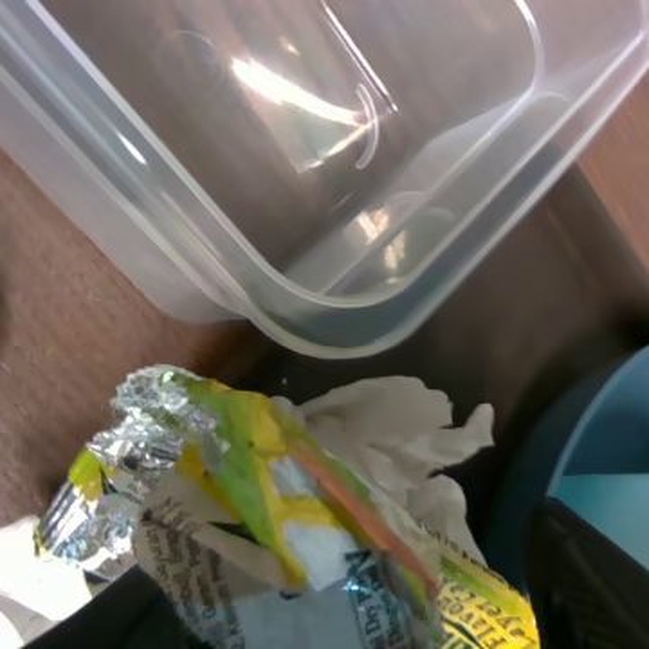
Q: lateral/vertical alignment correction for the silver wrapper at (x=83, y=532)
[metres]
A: 0.060 m to the left / 0.018 m down
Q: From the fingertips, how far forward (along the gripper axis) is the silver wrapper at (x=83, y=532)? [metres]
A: 0.017 m
